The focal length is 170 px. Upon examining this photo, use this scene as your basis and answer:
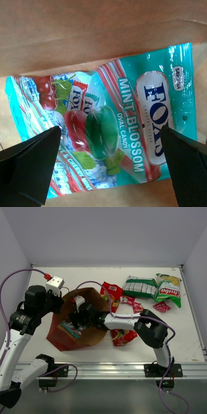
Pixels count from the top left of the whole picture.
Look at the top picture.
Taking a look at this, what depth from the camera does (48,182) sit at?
122 millimetres

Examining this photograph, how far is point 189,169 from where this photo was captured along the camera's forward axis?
9.2cm

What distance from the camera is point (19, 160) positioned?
85 millimetres

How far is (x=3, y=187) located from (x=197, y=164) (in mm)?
90

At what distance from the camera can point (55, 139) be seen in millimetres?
138

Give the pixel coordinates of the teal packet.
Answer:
(133, 108)

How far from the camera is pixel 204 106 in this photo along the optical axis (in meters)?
0.175

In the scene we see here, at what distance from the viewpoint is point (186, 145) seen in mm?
96

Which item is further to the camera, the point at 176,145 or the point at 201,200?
the point at 176,145

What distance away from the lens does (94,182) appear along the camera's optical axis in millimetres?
176

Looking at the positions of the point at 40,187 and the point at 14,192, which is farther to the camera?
the point at 40,187

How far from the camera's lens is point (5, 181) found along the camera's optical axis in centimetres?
7.4

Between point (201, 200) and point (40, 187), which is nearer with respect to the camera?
point (201, 200)

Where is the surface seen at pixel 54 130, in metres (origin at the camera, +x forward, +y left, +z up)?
(0.136, 0.039, -0.021)

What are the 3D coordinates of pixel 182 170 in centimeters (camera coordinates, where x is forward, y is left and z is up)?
(10.1, -4.8, -4.1)

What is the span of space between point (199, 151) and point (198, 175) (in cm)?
1.2
